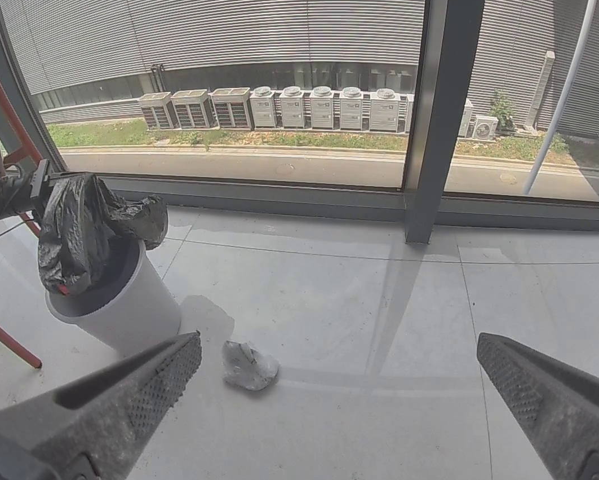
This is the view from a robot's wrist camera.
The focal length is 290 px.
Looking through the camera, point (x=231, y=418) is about 52.9cm away.
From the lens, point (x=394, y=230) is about 77.7cm away.
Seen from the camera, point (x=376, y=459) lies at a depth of 44.9cm.
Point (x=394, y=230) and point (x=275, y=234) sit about 32.8cm from each other.
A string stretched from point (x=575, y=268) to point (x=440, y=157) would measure 55.2cm.
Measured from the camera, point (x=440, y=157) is 49.8cm away.
